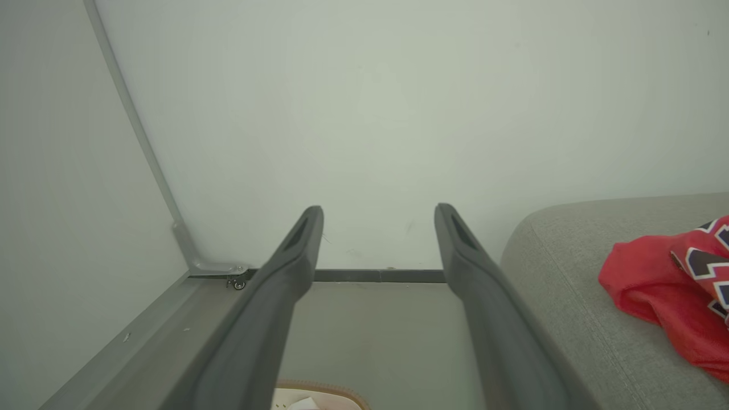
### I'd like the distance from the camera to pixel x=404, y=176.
roughly 756 mm

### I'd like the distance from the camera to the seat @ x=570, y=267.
roughly 371 mm

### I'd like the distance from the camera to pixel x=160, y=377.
roughly 727 mm

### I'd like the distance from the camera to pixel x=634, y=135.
roughly 588 mm

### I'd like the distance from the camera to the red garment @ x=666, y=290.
roughly 250 mm

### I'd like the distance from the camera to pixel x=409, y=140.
roughly 707 mm

